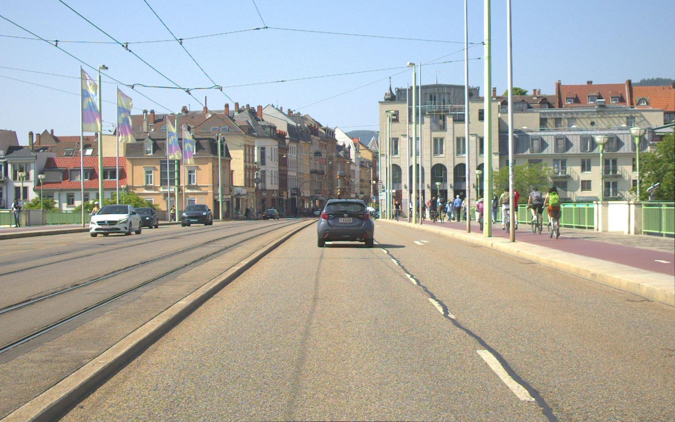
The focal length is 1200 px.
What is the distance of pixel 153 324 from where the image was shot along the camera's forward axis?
1297 cm

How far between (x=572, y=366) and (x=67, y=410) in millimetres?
4749

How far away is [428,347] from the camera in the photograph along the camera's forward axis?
39.3ft

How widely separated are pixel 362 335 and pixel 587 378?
321cm

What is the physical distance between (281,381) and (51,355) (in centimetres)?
225

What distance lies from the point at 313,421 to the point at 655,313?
8800 millimetres

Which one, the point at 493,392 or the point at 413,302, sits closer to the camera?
the point at 493,392

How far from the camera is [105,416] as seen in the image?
26.7 ft

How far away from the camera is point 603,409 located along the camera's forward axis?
8.70 metres

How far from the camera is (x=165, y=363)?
34.9ft

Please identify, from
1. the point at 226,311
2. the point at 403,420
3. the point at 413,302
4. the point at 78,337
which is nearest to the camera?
the point at 403,420

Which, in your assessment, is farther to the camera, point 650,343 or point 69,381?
point 650,343

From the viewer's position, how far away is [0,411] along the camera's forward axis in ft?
26.1

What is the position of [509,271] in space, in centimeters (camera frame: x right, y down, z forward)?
(352, 130, 2435)

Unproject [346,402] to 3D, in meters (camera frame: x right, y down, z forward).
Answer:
(0.08, 1.40, 8.71)

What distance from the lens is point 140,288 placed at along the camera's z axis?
18.5m

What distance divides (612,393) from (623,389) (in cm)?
29

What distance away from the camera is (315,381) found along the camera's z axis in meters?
9.77

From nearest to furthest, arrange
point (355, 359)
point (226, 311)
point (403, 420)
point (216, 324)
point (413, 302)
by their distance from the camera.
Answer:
point (403, 420) → point (355, 359) → point (216, 324) → point (226, 311) → point (413, 302)

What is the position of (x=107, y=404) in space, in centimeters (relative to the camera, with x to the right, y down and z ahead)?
(-160, 139, 847)

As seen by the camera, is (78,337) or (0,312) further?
(0,312)

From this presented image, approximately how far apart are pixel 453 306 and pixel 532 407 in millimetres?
7996

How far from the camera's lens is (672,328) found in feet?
45.9
